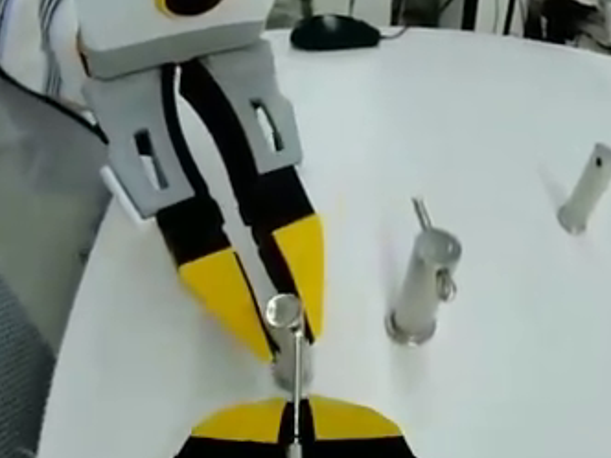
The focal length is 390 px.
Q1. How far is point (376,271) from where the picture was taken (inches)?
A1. approximately 8.5 inches

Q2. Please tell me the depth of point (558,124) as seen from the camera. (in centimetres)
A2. approximately 32.0 centimetres

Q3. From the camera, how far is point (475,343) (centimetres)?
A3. approximately 18.2 centimetres

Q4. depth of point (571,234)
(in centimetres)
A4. approximately 22.7 centimetres

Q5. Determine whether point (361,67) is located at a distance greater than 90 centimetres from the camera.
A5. no

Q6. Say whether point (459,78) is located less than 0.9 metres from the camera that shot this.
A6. yes

